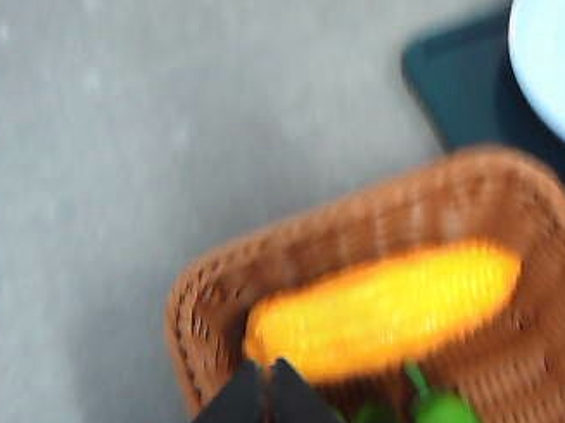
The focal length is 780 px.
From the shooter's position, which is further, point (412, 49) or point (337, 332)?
point (412, 49)

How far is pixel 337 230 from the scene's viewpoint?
1.264ft

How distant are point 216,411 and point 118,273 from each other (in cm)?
35.7

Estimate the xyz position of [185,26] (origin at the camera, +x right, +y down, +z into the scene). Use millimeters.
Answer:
(-68, -131, 550)

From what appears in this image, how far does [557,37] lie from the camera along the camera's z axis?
0.50 metres

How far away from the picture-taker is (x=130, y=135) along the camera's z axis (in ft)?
1.65

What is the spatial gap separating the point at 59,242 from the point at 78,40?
0.541 ft

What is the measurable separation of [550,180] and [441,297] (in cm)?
8.0

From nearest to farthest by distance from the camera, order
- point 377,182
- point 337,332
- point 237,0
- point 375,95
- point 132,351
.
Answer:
point 337,332
point 132,351
point 377,182
point 375,95
point 237,0

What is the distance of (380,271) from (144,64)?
0.824 feet

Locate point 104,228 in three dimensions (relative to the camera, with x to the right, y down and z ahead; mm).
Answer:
(-107, 10, 470)

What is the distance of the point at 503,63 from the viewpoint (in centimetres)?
49.8

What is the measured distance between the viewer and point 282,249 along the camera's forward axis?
382mm

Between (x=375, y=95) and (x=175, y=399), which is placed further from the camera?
(x=375, y=95)

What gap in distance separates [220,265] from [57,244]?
0.14m

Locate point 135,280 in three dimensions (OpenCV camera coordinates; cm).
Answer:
(-8.4, 4.0, 44.9)

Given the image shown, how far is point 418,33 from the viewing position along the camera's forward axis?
52.2 centimetres

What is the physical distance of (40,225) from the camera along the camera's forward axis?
476mm

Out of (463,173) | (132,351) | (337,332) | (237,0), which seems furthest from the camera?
(237,0)

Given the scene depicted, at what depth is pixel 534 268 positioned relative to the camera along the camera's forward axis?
386 mm

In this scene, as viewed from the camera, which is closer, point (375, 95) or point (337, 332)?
point (337, 332)

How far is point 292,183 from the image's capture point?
472mm

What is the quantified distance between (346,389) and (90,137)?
0.24m
